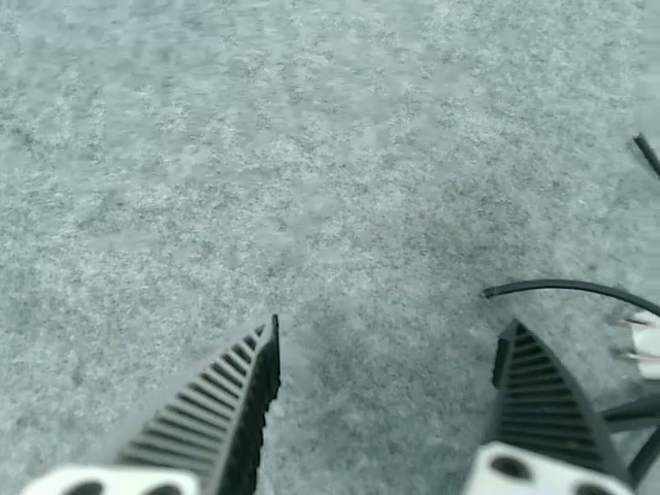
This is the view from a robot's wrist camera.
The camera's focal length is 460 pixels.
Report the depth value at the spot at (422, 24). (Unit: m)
0.223
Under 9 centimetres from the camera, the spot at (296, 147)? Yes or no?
No
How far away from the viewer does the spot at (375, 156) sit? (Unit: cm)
19.7
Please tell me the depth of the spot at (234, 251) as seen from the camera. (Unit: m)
0.179
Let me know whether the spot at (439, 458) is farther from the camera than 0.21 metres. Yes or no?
No
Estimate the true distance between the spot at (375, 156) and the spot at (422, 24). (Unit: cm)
7.7
